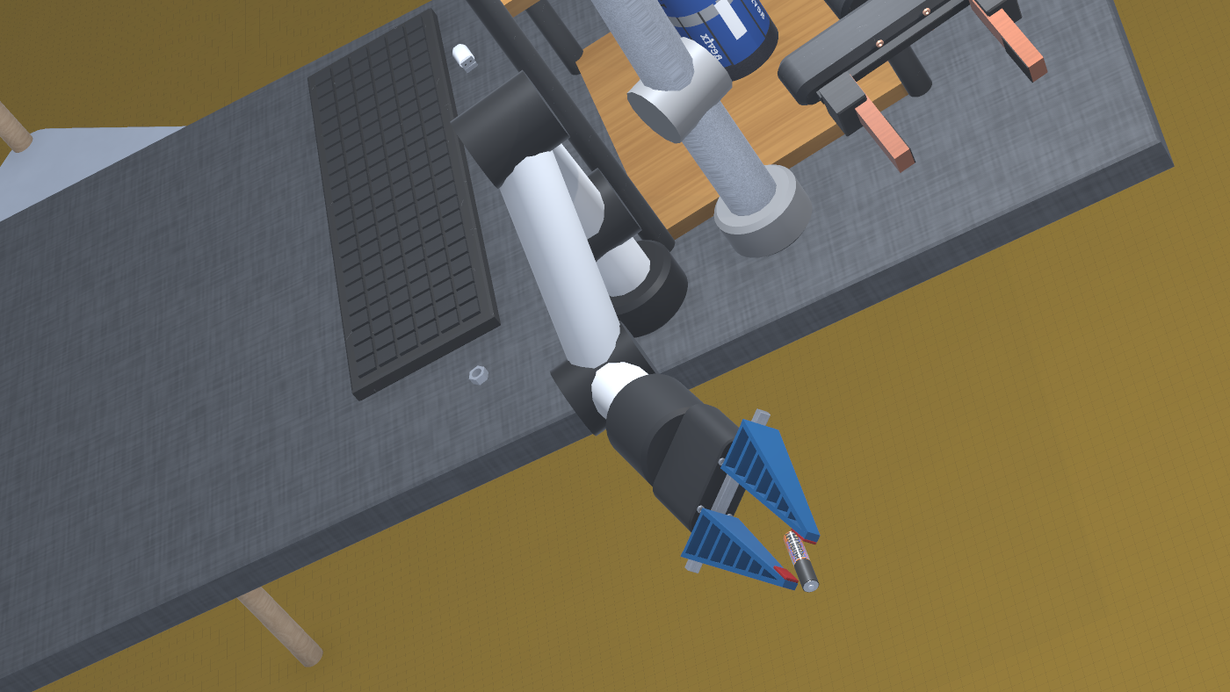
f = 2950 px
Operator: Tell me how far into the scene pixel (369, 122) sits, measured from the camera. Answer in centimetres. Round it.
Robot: Roughly 253 centimetres.
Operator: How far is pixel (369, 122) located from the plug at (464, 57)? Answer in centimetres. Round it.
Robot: About 10 centimetres, straight-line.
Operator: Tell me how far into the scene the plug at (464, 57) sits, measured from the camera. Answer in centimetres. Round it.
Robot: About 254 centimetres.
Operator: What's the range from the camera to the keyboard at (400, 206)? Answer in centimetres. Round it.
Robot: Roughly 243 centimetres from the viewpoint.
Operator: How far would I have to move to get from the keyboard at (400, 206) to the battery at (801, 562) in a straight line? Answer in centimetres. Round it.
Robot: About 74 centimetres.
